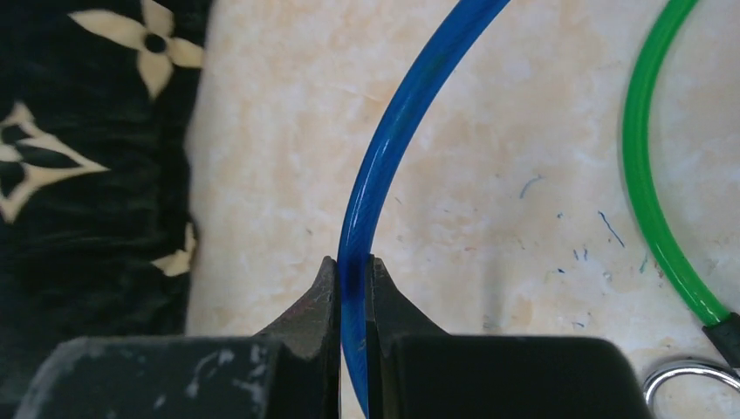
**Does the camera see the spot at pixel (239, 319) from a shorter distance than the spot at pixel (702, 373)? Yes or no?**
no

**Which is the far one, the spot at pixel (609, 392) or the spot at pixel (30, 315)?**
spot at pixel (30, 315)

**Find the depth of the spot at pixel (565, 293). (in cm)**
23.8

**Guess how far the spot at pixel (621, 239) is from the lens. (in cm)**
22.2

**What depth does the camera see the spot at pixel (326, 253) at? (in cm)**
35.9

